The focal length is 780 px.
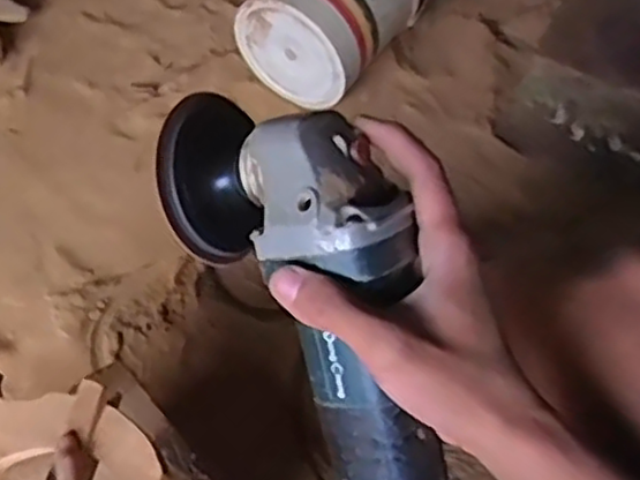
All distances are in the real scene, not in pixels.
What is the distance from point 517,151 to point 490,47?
17.4 centimetres

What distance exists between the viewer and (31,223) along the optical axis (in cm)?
96.1

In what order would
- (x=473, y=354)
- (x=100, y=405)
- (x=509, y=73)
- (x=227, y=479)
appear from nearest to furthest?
(x=473, y=354) < (x=100, y=405) < (x=227, y=479) < (x=509, y=73)

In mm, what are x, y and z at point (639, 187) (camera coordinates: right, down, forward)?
(413, -68, 1077)

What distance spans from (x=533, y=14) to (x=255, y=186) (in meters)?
0.952

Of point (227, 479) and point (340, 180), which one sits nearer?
point (340, 180)

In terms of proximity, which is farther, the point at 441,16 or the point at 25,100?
the point at 441,16

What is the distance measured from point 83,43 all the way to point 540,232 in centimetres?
69.3

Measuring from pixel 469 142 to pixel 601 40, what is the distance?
219 mm

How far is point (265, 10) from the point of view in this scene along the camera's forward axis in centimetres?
101.2

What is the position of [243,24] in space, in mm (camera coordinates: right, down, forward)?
(-103, -288, 1054)

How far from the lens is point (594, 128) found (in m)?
1.026

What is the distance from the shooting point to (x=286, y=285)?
37.7cm

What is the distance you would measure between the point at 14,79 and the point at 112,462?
71.9 cm

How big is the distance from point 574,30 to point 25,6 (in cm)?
75.4

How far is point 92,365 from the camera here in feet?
2.886

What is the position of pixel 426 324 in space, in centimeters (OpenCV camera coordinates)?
(4.9, 4.0, 37.1)

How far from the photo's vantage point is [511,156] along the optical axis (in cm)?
111.8

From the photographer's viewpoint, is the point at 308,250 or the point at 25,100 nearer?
the point at 308,250

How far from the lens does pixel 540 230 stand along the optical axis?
3.413 ft

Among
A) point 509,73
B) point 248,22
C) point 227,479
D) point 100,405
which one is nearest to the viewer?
point 100,405

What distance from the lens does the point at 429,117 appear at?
1.145 m

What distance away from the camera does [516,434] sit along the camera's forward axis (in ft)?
1.218
